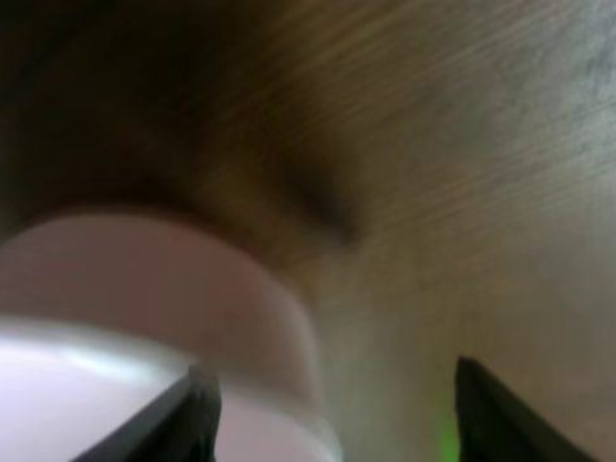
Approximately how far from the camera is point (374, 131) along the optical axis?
9.2 cm

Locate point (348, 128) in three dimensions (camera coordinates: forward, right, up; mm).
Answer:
(92, 9, 23)

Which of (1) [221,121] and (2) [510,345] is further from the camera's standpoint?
(2) [510,345]

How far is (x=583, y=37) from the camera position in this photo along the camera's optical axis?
7.5cm

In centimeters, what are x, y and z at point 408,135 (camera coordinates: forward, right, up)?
(9.2, 2.3, 2.1)

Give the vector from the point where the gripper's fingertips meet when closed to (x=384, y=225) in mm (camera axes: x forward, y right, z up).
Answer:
(16, 16, 36)

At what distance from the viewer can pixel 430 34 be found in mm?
78

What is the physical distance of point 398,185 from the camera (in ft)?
0.33

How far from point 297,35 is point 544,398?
0.545 ft

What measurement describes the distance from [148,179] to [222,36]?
4.3cm

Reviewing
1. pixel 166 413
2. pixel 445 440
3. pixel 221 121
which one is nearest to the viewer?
pixel 166 413

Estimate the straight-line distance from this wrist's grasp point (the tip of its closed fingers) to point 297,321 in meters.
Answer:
0.03

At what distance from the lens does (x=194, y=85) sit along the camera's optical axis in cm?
8.9

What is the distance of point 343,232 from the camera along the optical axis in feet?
0.37

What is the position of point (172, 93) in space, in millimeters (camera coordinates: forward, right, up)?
(91, -29, 30)

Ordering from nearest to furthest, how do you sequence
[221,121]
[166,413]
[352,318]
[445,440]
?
[166,413] < [221,121] < [352,318] < [445,440]

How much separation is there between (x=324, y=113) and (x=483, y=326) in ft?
0.30

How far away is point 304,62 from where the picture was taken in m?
0.08

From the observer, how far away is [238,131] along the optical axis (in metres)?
0.10

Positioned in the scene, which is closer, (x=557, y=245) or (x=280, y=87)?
(x=280, y=87)

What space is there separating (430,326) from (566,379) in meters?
0.06

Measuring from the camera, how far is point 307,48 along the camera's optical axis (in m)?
0.08

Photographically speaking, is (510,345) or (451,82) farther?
(510,345)

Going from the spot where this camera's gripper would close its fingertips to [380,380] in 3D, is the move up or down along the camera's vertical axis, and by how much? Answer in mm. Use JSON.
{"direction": "down", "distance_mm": 25}

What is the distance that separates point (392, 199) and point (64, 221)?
0.09m

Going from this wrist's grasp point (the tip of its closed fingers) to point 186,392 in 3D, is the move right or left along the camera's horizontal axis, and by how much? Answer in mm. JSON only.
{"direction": "left", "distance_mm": 27}
